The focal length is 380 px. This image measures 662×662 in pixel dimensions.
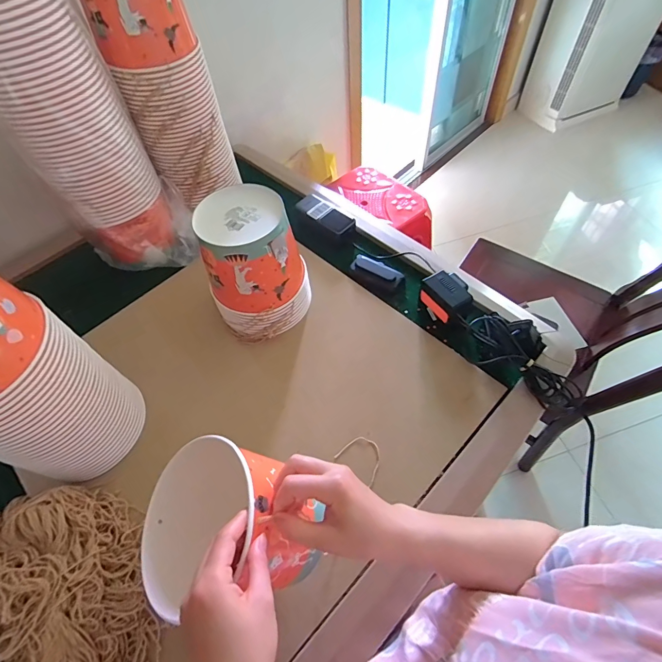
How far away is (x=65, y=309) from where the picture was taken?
2.452 ft

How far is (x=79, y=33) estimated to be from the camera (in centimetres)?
50.4

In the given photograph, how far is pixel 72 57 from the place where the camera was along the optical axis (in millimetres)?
501

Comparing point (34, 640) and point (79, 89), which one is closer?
point (34, 640)

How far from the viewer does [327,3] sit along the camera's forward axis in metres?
1.076

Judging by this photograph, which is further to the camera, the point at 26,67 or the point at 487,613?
the point at 26,67

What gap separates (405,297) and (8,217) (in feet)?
2.604

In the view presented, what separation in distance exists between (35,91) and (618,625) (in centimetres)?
78.1

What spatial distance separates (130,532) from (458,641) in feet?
1.335

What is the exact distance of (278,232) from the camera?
530mm

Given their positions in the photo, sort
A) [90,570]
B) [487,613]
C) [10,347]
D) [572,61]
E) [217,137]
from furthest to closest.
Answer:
[572,61]
[217,137]
[90,570]
[10,347]
[487,613]

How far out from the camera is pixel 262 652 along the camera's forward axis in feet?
0.868

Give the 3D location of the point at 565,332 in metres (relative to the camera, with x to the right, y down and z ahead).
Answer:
(0.633, 0.003, 1.025)

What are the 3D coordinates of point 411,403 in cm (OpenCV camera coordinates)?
(12.7, 11.3, 59.5)

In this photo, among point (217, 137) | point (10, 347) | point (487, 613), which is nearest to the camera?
point (487, 613)

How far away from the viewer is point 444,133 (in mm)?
2140

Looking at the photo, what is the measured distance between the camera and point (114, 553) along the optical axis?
47.2 cm

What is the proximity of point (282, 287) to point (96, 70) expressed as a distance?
0.400 m

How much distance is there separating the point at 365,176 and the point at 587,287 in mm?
716

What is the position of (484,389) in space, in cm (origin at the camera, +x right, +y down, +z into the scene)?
(23.5, 8.9, 58.1)

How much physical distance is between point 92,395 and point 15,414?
9.5 cm

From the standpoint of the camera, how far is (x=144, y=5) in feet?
1.764

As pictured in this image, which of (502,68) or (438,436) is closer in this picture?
(438,436)
